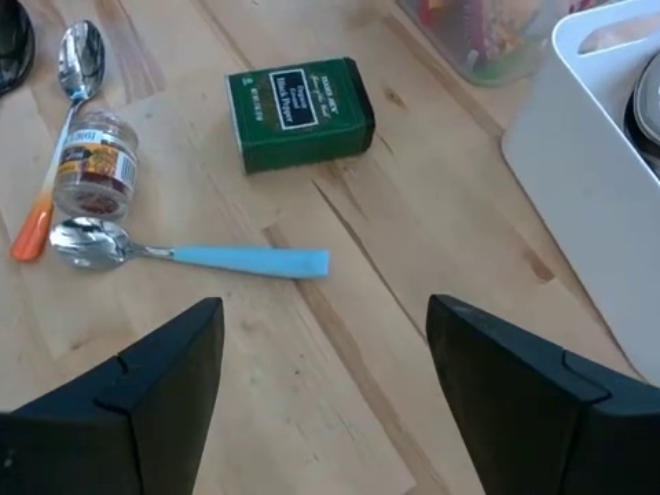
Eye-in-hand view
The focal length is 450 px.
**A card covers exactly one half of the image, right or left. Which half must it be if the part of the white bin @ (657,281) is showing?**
Left.

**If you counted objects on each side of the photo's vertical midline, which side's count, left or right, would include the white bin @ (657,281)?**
Right.

